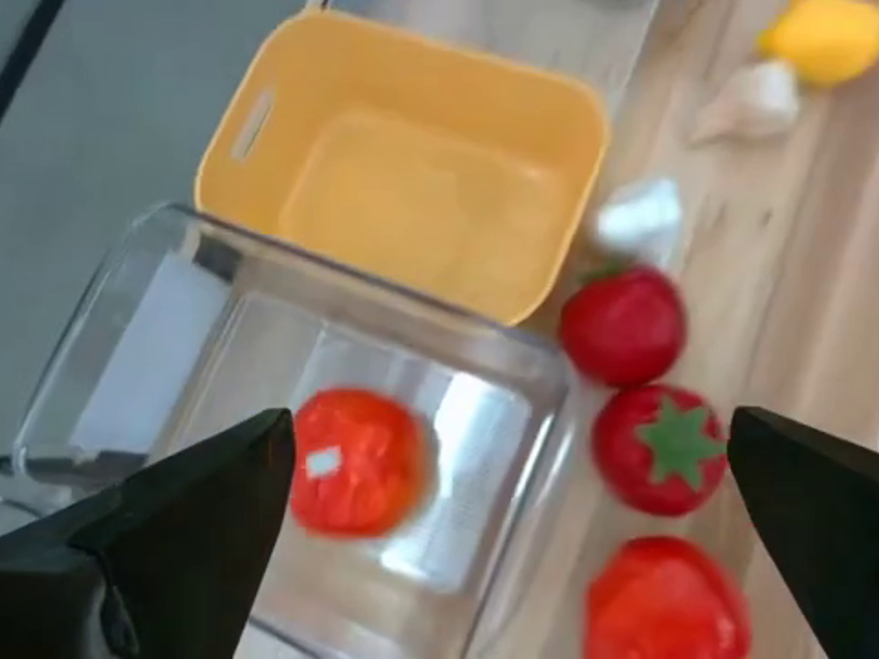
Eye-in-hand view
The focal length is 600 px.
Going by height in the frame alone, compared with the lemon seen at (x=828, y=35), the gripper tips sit lower.
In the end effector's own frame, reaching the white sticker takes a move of 0.077 metres to the left, 0.104 metres down and 0.160 metres forward.
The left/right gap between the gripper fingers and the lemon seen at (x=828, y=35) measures 0.204 metres to the right.
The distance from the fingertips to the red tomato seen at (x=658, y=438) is 0.194 metres.
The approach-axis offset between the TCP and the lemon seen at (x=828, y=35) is 0.284 metres.
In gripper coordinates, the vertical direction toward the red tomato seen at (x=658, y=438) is down.
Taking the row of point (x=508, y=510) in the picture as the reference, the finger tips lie above it.
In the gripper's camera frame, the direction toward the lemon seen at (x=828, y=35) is up.
